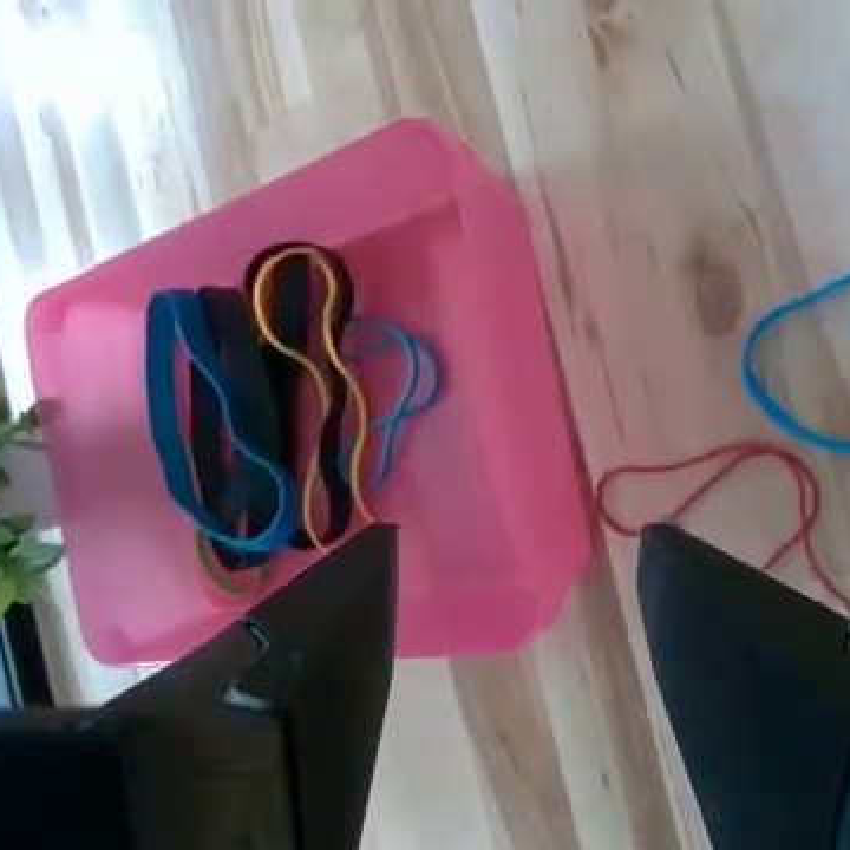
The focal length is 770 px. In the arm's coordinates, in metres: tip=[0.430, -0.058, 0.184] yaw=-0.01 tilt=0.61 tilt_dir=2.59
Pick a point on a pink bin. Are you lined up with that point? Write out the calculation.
Pink bin: pixel (397, 201)
Spot straight below the gripper: (770, 460)
Error right in the picture ≈ -0.147 m
Error up in the picture ≈ 0.107 m
Picture right, in the arm's axes = (cos(yaw), sin(yaw)) = (cos(-0.01), sin(-0.01)) = (1.000, -0.010)
Picture up, in the arm's axes = (-sin(yaw), cos(yaw)) = (0.010, 1.000)
Move = error right * picture right + error up * picture up = -0.147 * (1.000, -0.010) + 0.107 * (0.010, 1.000) = (-0.146, 0.108) m
Goal = tip + move = (0.430, -0.058) + (-0.146, 0.108) = (0.284, 0.050) m
Distance to move = sqrt((-0.146)^2 + 0.108^2) = 0.182 m
Lined up (within 0.02 m)? 0.182 >= 0.02, so no
